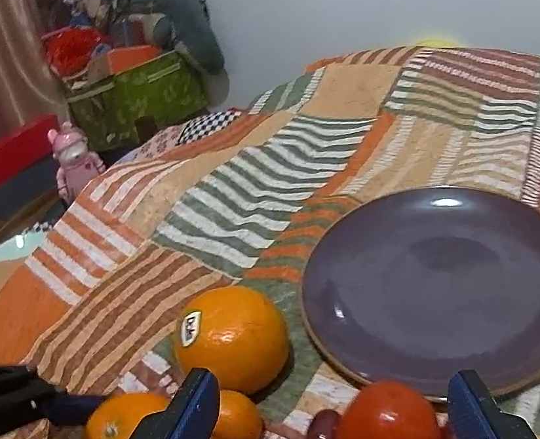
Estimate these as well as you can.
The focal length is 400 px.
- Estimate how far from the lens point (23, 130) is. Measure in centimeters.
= 95.1
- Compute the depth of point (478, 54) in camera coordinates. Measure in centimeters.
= 56.6
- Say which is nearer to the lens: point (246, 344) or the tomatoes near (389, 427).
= tomatoes near (389, 427)
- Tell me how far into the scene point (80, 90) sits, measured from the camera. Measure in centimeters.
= 148.3
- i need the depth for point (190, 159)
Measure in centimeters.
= 45.9
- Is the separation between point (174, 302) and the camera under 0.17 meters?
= Nope
